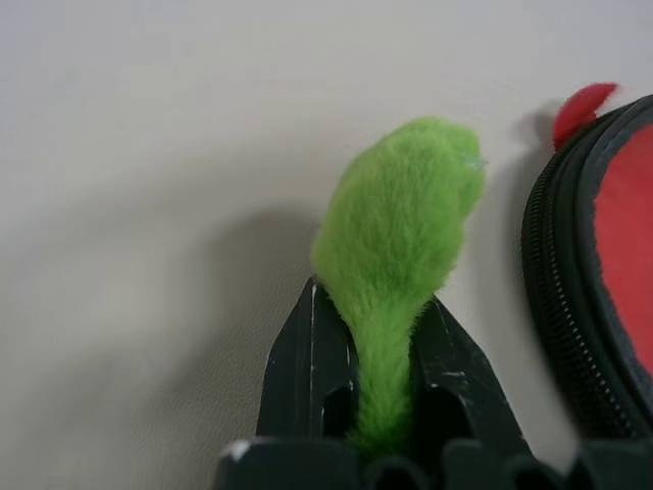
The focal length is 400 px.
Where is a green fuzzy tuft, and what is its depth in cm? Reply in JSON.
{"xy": [389, 242], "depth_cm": 6.7}
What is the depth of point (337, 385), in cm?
5.9
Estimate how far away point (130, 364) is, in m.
0.095
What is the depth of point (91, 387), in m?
0.092
